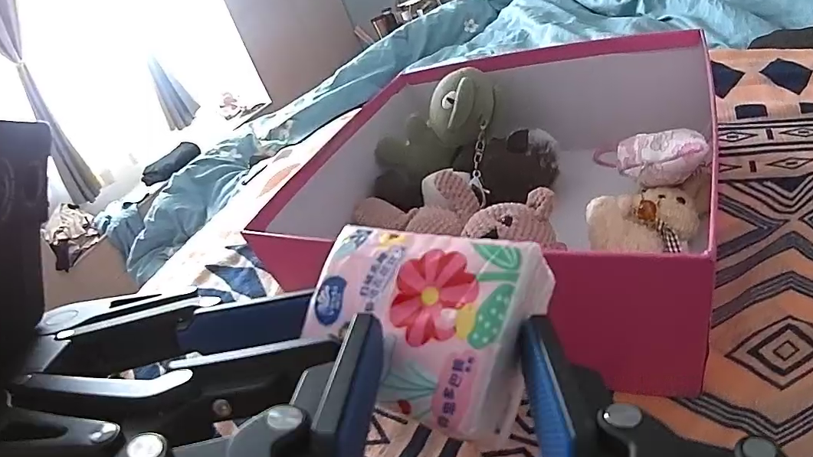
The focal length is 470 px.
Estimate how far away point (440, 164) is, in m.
0.408
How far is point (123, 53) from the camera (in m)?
1.992
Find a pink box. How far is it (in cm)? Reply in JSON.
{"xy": [626, 316], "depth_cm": 18.7}
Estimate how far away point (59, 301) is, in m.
1.527
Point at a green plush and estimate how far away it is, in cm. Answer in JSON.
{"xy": [464, 98], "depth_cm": 36.7}
